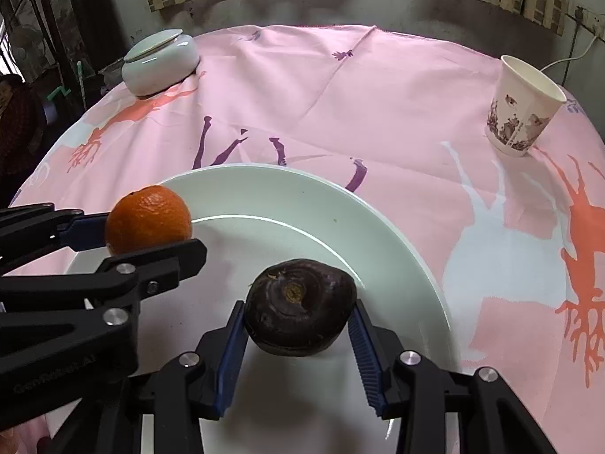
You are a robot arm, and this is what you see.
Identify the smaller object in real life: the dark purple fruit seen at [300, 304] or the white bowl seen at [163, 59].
dark purple fruit
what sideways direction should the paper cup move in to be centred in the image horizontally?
left
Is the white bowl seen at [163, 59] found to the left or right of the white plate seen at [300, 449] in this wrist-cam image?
left
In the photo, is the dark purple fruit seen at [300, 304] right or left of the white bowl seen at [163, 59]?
right
